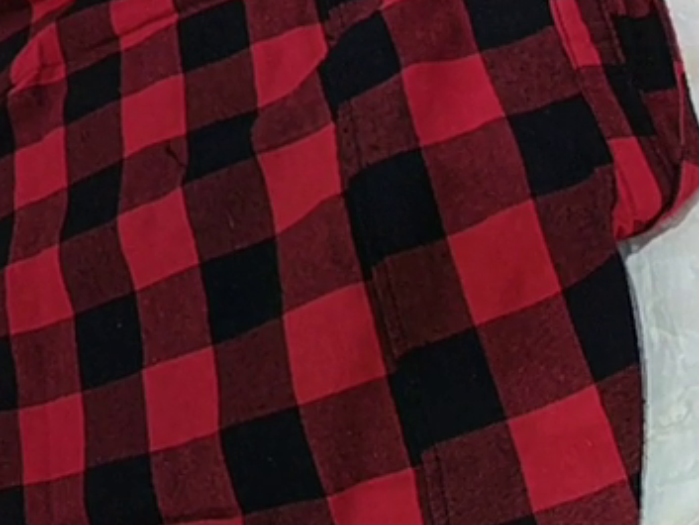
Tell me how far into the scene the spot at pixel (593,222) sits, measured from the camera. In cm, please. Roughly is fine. About 25 cm.
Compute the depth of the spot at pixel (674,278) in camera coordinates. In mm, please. About 251 mm.
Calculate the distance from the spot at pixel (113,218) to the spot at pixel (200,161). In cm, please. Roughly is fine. About 5 cm.
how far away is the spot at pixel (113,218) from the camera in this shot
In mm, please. About 331 mm.
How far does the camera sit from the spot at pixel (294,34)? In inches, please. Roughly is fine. About 13 in.
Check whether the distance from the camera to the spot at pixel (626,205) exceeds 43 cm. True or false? False.
